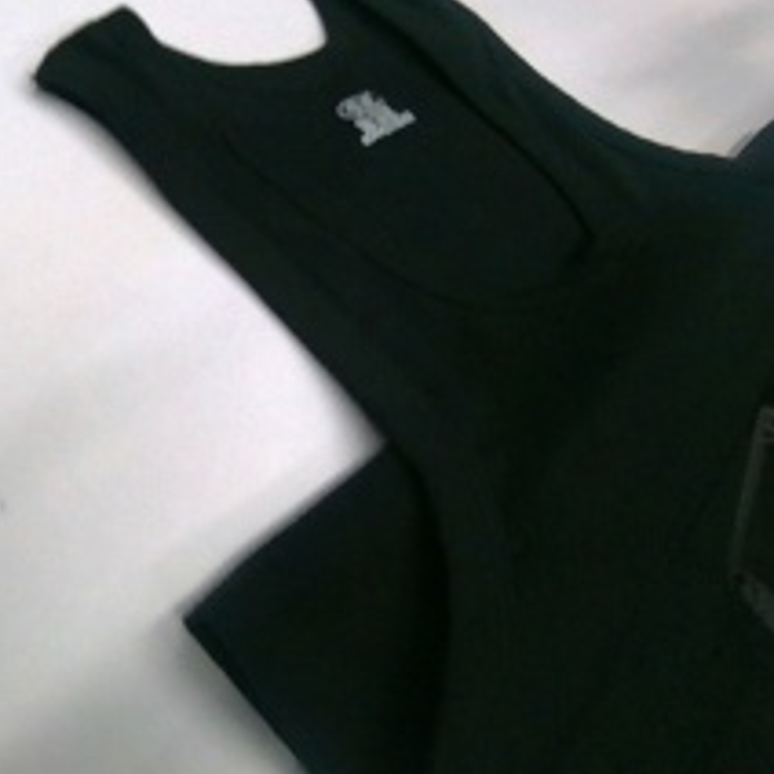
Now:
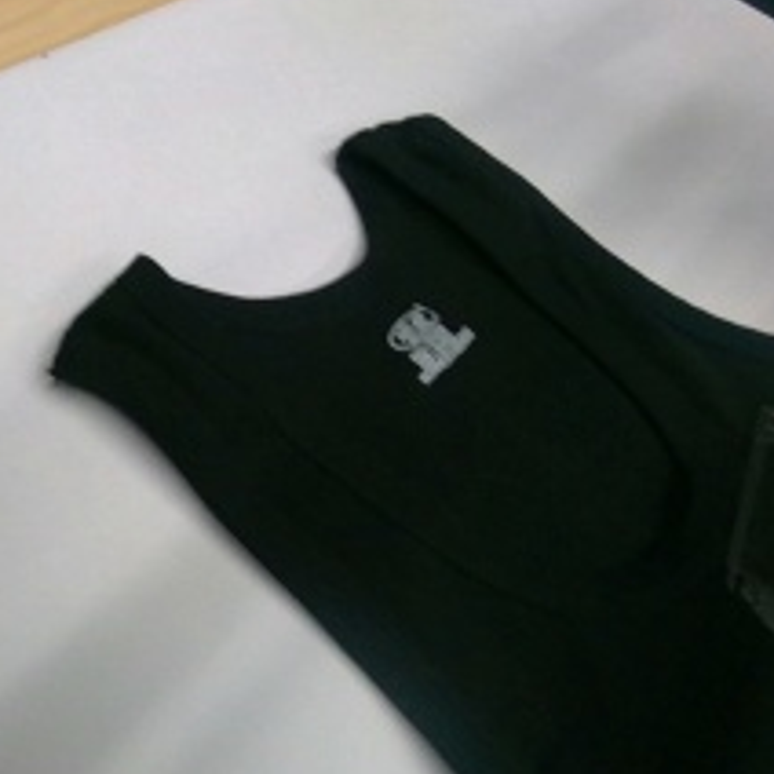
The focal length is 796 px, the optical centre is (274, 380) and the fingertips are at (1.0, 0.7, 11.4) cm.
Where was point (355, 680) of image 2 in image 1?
[275, 328]
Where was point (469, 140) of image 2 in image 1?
out of view
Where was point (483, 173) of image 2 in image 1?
[440, 7]
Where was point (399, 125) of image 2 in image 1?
out of view
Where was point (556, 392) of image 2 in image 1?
[483, 167]
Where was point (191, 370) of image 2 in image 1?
[158, 93]
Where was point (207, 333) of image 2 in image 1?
[176, 74]
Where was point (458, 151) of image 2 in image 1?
out of view
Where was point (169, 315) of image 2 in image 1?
[145, 55]
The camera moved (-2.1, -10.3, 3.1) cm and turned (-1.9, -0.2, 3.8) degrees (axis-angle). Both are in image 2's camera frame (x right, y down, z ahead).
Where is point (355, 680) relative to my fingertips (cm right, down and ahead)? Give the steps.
Match in image 1: (275, 328)
Lens distortion: small
With the camera's turn undone = (275, 328) rotated by (1.9, 0.2, -3.8) degrees = (273, 301)
Disparity in y = 301 - 680 = -379 px
Pixels from centre = 301 - 380 = -79 px
Depth = (focal length * move down - pixels from centre * move ahead) / disparity = (796 * (-10.3) - (-79) * 3.1) / (-379) = (-8198.8 - (-244.9)) / (-379) = -7953.9 / (-379) = 21.0 cm
Right of the camera = (x - centre x) * depth / focal length = (355 - 274) * 21.0 / 796 = 2.1 cm
Down from the camera = (y - centre y) * depth / focal length = (680 - 380) * 21.0 / 796 = 7.9 cm
From the fingertips = (right, down, depth) - fingertips = (2.1, 7.9, 21.0) - (1.0, 0.7, 11.4) = (1.1, 7.2, 9.6) cm
Between the fingers? no
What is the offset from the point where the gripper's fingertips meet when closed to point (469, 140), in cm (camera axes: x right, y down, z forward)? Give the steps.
Match in image 1: out of view, so can't triangulate
Depth: about 33.6 cm
Right of the camera = (x - centre x) * depth / focal length = (469 - 274) * 33.6 / 796 = 8.2 cm
Down from the camera = (y - centre y) * depth / focal length = (140 - 380) * 33.6 / 796 = -10.1 cm
From the fingertips = (right, down, depth) - fingertips = (8.2, -10.1, 33.6) - (1.0, 0.7, 11.4) = (7.2, -10.8, 22.2) cm
Between the fingers? no
